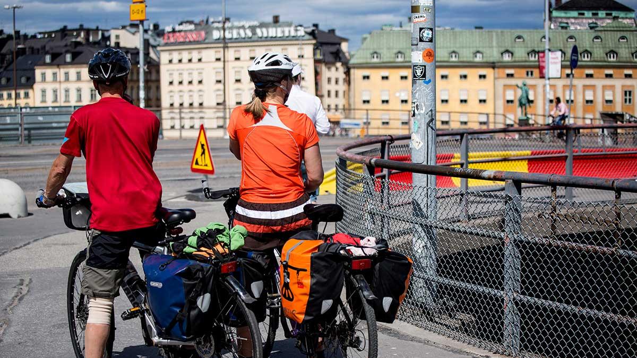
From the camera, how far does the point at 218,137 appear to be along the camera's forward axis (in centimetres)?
4022

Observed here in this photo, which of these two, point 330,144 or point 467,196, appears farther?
point 330,144

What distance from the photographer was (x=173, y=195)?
617 inches

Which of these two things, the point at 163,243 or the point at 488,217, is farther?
the point at 488,217

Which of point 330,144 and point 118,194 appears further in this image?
point 330,144

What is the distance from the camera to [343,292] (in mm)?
4688

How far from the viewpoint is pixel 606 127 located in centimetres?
1325

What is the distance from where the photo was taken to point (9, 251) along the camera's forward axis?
32.6 feet

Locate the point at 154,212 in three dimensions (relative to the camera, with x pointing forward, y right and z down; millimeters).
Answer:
(4695, -898, 186)

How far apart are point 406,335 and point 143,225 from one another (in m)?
2.46

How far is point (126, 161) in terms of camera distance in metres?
4.54

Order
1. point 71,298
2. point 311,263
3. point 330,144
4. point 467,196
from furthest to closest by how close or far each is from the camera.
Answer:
1. point 330,144
2. point 467,196
3. point 71,298
4. point 311,263

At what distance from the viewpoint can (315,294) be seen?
14.0 ft

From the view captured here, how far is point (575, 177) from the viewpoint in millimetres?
5121

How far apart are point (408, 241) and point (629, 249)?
2.07 m

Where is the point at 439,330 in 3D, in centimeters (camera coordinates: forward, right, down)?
(636, 90, 113)

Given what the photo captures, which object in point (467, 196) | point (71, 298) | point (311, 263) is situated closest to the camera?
point (311, 263)

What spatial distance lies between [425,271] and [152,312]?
2.68 metres

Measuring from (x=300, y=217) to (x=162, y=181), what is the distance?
46.3ft

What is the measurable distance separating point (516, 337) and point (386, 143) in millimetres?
4648

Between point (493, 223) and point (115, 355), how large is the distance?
3.17 metres

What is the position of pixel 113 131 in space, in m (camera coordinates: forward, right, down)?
(4.53, -1.09, -0.25)

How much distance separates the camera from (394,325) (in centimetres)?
656
